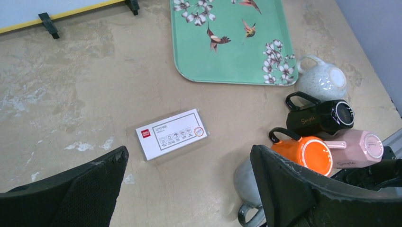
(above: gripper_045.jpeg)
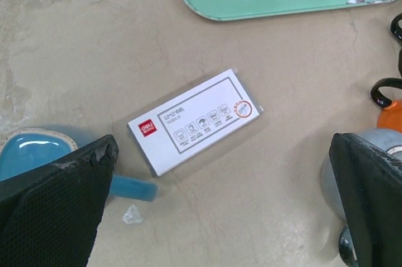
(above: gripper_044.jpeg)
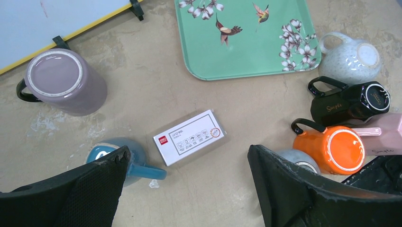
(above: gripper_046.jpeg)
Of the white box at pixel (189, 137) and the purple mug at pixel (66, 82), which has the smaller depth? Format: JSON {"result": "purple mug"}
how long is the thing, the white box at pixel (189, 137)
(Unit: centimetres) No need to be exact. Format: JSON {"result_cm": 11}
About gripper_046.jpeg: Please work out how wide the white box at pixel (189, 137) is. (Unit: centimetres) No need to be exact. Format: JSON {"result_cm": 5}
